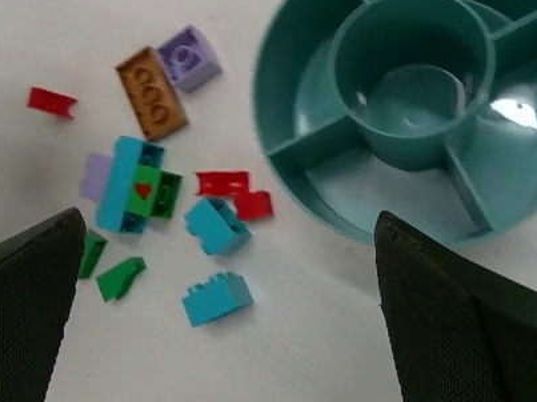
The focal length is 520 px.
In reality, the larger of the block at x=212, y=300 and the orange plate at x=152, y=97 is the orange plate.
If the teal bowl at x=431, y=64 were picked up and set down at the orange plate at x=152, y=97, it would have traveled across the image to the left.
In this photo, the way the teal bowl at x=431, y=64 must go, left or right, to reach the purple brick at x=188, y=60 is left.
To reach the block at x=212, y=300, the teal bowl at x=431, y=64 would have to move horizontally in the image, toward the left.
